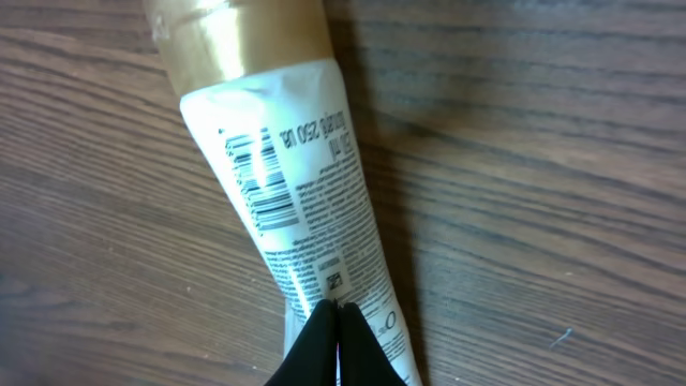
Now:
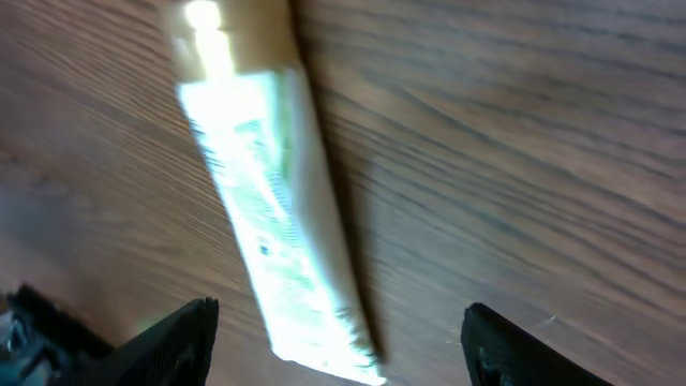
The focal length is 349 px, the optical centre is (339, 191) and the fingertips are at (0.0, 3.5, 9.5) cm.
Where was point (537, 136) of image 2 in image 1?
[512, 128]
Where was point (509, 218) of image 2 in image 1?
[498, 225]
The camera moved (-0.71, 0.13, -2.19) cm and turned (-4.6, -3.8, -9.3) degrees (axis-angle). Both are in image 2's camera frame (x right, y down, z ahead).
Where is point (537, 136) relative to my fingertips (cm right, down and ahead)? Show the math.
Match in image 1: (512, 128)
Lens distortion: small
Corrected for the turn = (512, 128) rotated by (4.6, 3.8, 9.3) degrees = (555, 128)
Parallax in x = 555 - 537 = 18 px
Pixels from centre = 555 - 339 = 216 px
Depth = (focal length · move right - pixels from centre · move ahead) / parallax = (349 · (-0.71) - 216 · (-2.19)) / 18 = (-247.79 - (-473.04)) / 18 = 225.25 / 18 = 12.5 cm
Right of the camera = (x - centre x) · depth / focal length = (537 - 339) · 12.5 / 349 = 7.1 cm
Down from the camera = (y - centre y) · depth / focal length = (136 - 191) · 12.5 / 349 = -2.0 cm
Offset = (right, down, depth) - fingertips = (7.1, -2.0, 12.5) - (0.0, 3.5, 9.5) = (7.1, -5.5, 3.0) cm
Between the fingers? no
